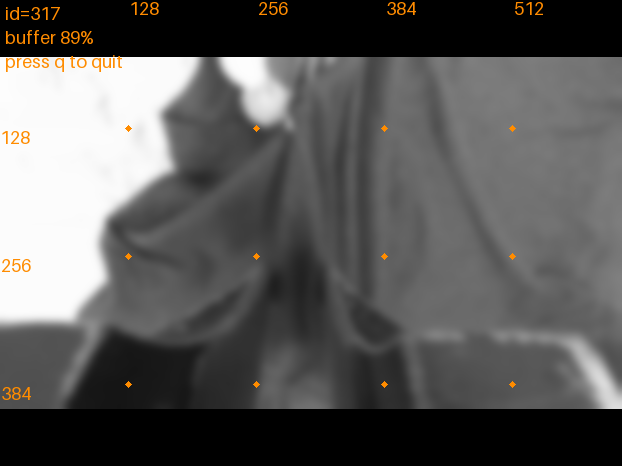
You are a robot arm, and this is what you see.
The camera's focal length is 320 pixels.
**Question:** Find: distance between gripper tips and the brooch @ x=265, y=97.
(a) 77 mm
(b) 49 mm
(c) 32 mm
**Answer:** a

